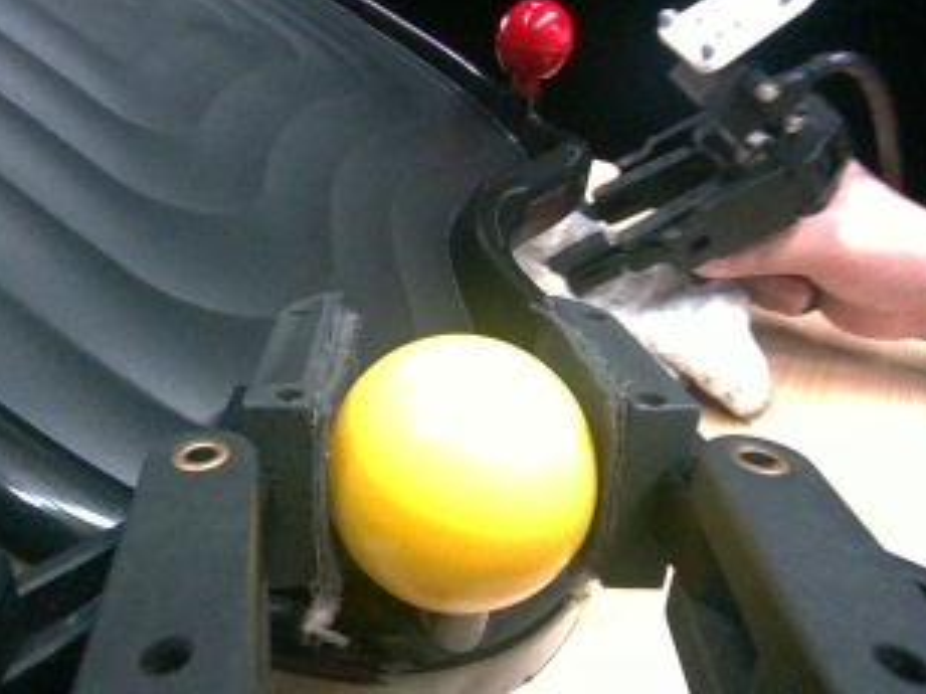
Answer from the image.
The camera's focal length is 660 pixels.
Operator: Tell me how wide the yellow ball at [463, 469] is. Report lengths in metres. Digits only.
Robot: 0.033
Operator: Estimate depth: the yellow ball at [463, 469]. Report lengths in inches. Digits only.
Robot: 3.0
